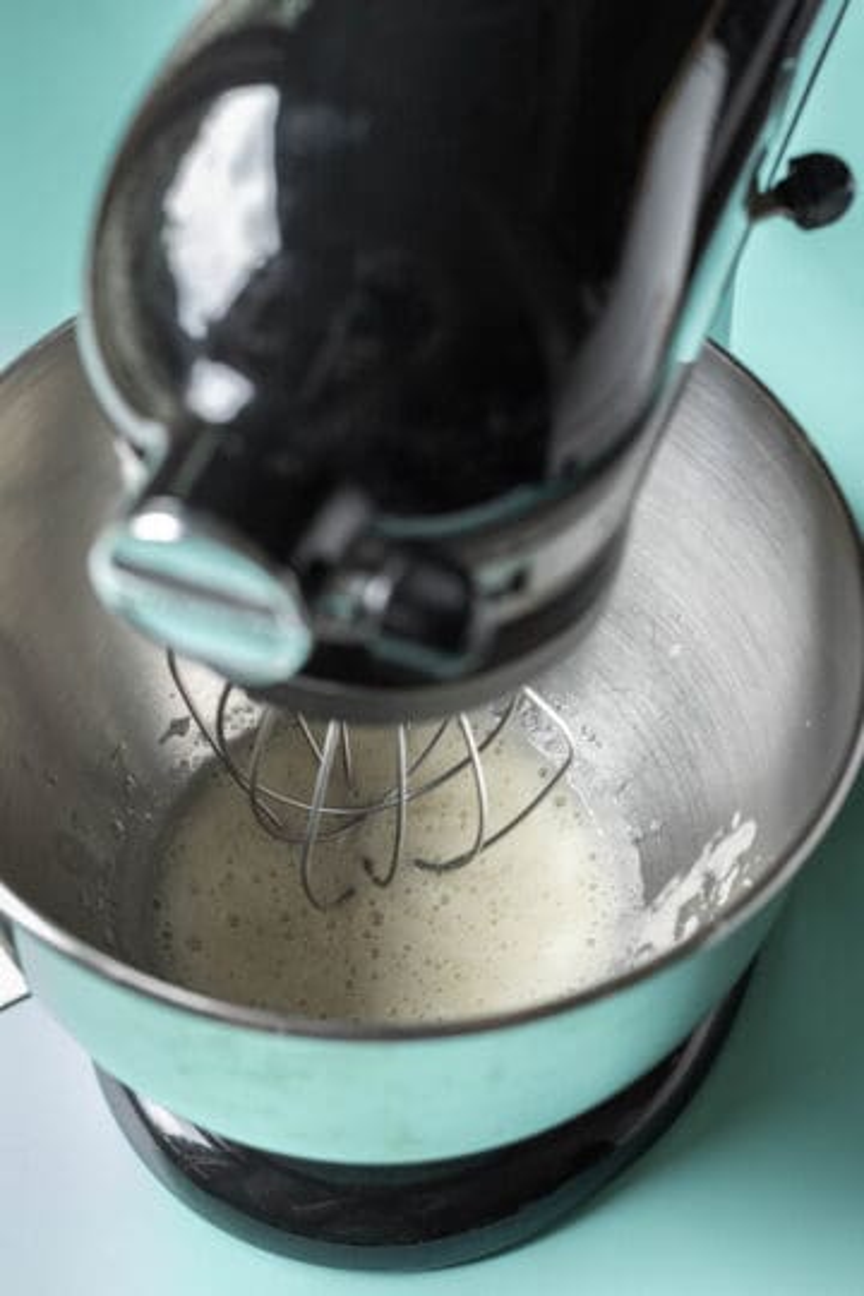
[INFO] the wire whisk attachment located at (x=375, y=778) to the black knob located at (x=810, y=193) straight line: 11.3 in
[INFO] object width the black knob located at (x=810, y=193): 0.8 in
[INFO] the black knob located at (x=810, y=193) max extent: 1.1 in
